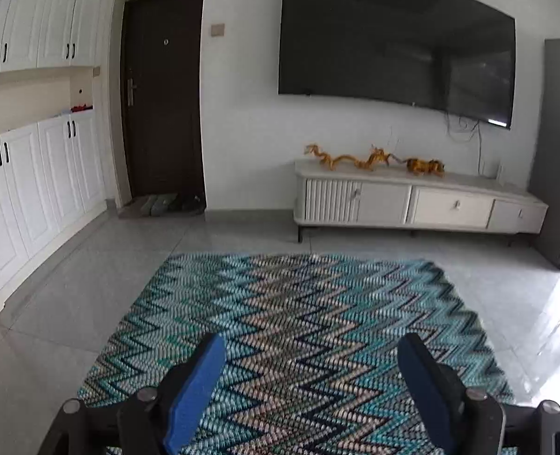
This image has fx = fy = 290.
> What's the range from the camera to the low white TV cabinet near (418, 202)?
1.48 meters.
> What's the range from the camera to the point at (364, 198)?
1.48 meters.
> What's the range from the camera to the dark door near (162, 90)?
2.09 meters.
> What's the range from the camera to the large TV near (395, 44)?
1.31 meters.
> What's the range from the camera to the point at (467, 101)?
1.40 meters.
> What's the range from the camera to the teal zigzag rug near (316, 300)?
0.45 meters.
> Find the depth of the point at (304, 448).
0.23 meters.
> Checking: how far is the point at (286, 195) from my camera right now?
1.80 meters.
